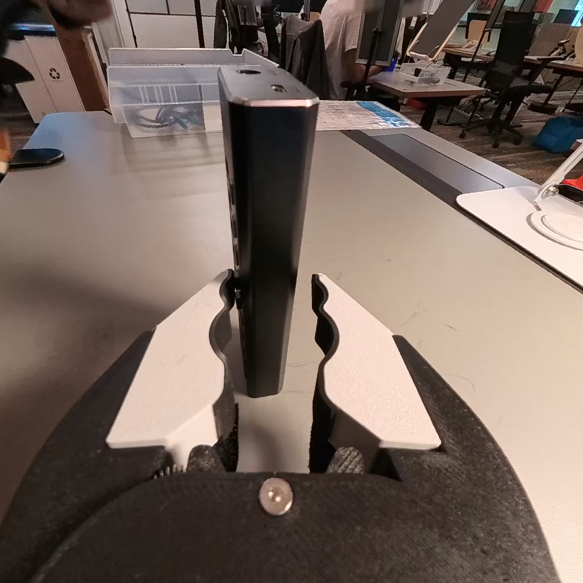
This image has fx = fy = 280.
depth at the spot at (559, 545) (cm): 14.6
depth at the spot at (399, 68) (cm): 272.6
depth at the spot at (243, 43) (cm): 359.5
